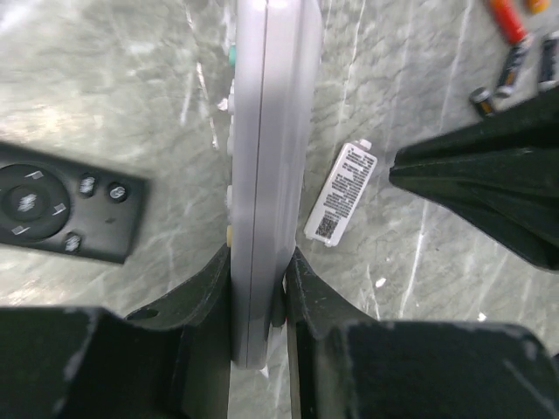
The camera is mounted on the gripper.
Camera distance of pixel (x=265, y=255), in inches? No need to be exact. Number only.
4

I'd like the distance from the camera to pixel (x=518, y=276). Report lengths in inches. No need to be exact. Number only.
11

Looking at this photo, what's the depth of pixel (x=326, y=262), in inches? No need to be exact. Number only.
8

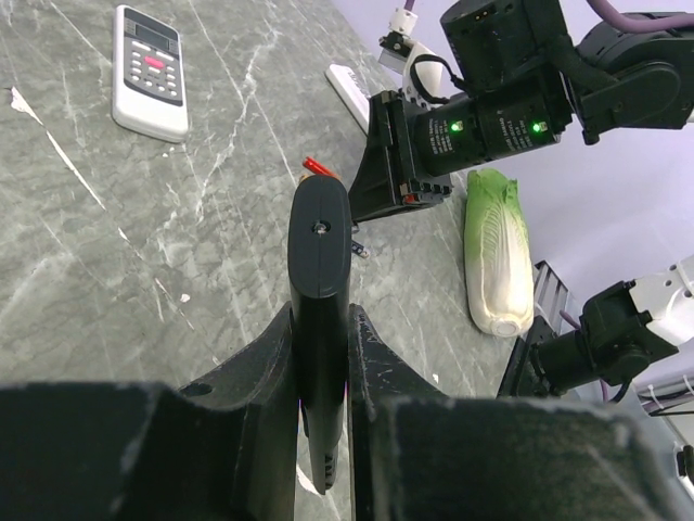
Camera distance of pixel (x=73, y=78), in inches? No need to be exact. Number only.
12

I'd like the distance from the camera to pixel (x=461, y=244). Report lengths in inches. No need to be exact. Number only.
23

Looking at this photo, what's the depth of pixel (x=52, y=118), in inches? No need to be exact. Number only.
11

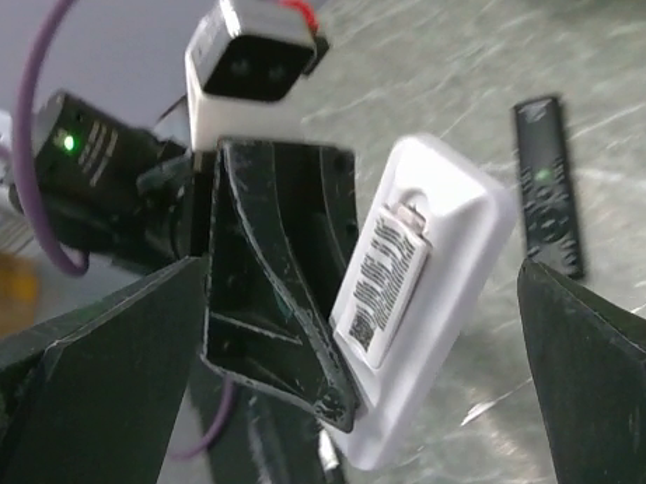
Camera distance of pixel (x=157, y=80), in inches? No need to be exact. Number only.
29

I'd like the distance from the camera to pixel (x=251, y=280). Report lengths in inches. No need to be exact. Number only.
10

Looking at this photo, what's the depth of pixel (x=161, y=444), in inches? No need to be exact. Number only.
5

